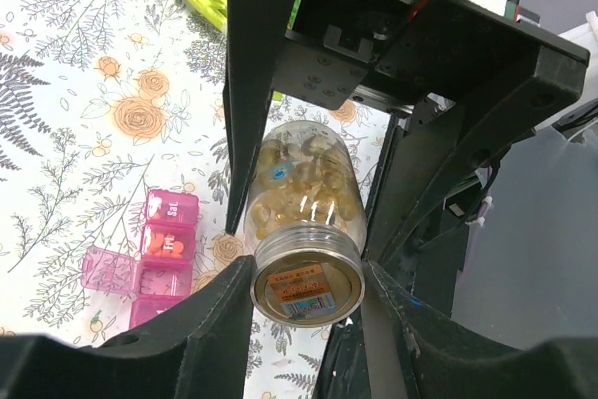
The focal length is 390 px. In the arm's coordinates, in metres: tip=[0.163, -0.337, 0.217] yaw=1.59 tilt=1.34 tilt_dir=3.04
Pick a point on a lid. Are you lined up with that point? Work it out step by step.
Lid: pixel (307, 284)
Where the gripper would land if it went straight down: (308, 268)
Offset right in the image ≈ -0.006 m
Offset up in the image ≈ -0.011 m
Image right, in the arm's axes = (cos(yaw), sin(yaw)) = (cos(1.59), sin(1.59)) = (-0.019, 1.000)
Image up, in the arm's axes = (-sin(yaw), cos(yaw)) = (-1.000, -0.019)
Move = offset right * image right + offset up * image up = -0.006 * (-0.019, 1.000) + (-0.011) * (-1.000, -0.019) = (0.011, -0.006) m
Goal = tip + move = (0.163, -0.337) + (0.011, -0.006) = (0.174, -0.343) m
Length of the move = sqrt(0.011^2 + (-0.006)^2) = 0.013 m
Lined up (within 0.02 m)? 0.013 < 0.02, so yes
